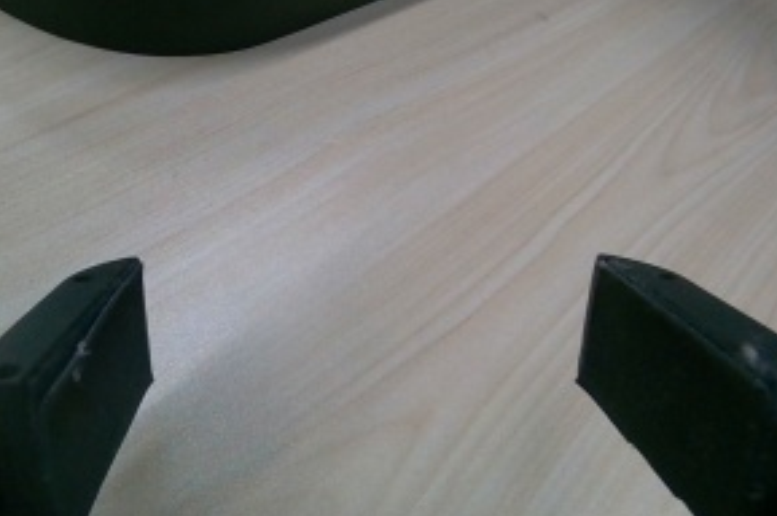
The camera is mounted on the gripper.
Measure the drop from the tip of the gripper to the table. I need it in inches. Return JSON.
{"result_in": 1.5}

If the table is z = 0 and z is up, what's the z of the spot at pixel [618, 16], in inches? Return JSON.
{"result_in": 0.0}

